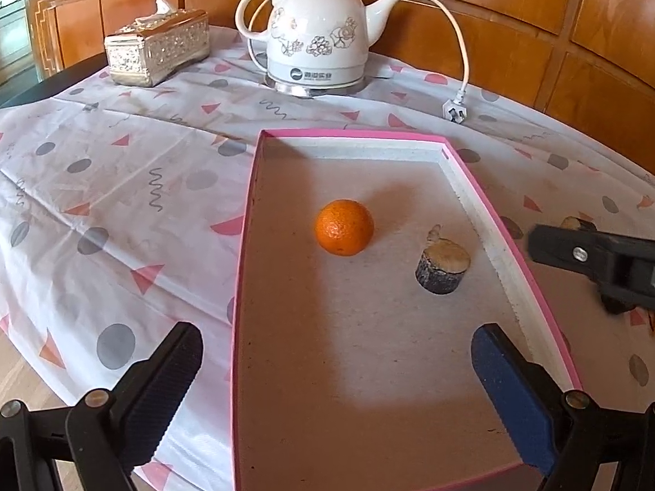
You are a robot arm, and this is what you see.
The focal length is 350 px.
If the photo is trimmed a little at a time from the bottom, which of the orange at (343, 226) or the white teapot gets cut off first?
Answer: the orange
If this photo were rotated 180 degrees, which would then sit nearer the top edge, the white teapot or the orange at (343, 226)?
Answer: the orange
